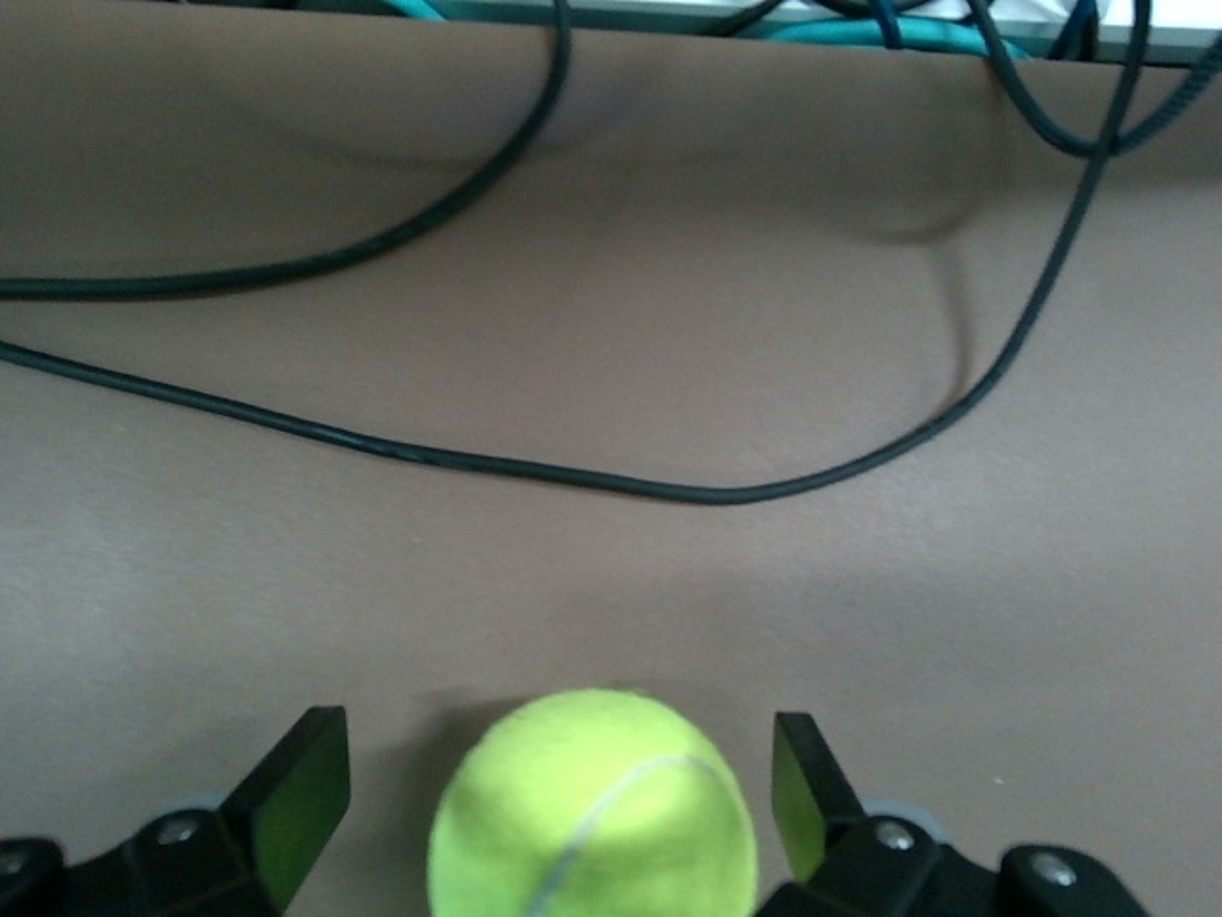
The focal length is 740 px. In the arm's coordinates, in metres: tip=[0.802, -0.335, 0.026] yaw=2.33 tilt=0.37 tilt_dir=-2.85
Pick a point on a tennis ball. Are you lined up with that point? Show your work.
Tennis ball: at (594, 809)
Spot straight below the gripper: (567, 730)
Error right in the picture ≈ 0.003 m
Error up in the picture ≈ -0.011 m
Picture right, in the arm's axes = (cos(yaw), sin(yaw)) = (cos(2.33), sin(2.33)) = (-0.688, 0.725)
Picture up, in the arm's axes = (-sin(yaw), cos(yaw)) = (-0.725, -0.688)
Move = error right × picture right + error up × picture up = 0.003 × (-0.688, 0.725) + (-0.011) × (-0.725, -0.688) = (0.006, 0.010) m
Goal = tip + move = (0.802, -0.335) + (0.006, 0.010) = (0.808, -0.325) m
Distance to move = √(0.006² + 0.010²) = 0.012 m
Lined up (within 0.02 m)? 0.012 < 0.02, so yes
